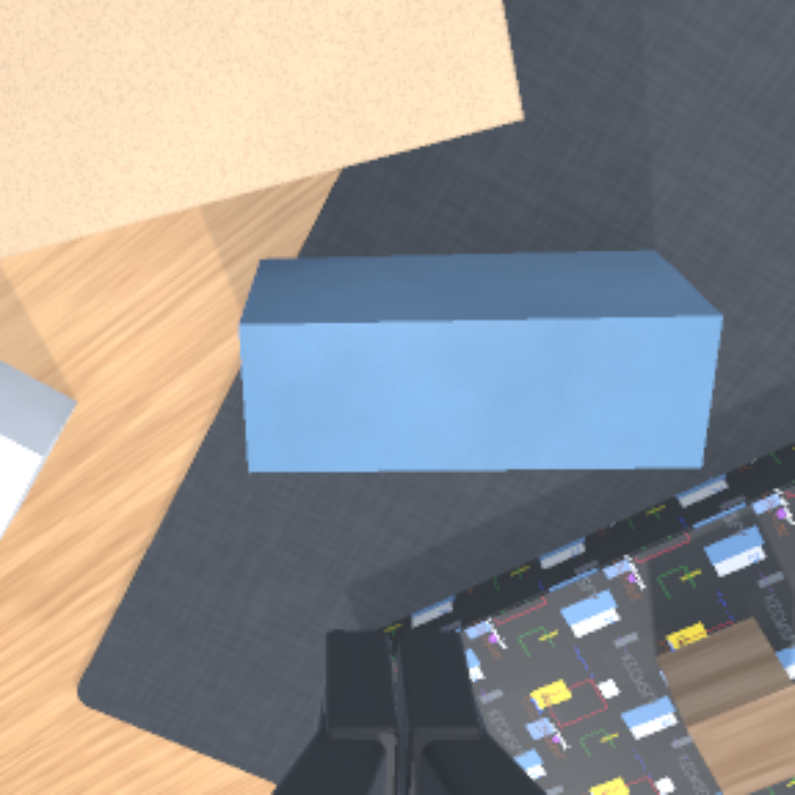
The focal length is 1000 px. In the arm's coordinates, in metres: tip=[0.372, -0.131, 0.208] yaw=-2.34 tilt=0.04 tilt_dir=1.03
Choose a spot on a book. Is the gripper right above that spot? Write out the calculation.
Book: pixel (708, 570)
Going straight down, the gripper lands at: (374, 323)
Offset right in the picture ≈ 0.121 m
Offset up in the picture ≈ -0.104 m
Picture right, in the arm's axes = (cos(yaw), sin(yaw)) = (cos(-2.34), sin(-2.34)) = (-0.696, -0.718)
Picture up, in the arm's axes = (-sin(yaw), cos(yaw)) = (0.718, -0.696)
Move = offset right × picture right + offset up × picture up = 0.121 × (-0.696, -0.718) + (-0.104) × (0.718, -0.696) = (-0.159, -0.014) m
New position = tip + move = (0.372, -0.131) + (-0.159, -0.014) = (0.213, -0.145) m
Distance to move = √((-0.159)² + (-0.014)²) = 0.160 m
Lined up (within 0.02 m)? 0.160 ≥ 0.02, so no
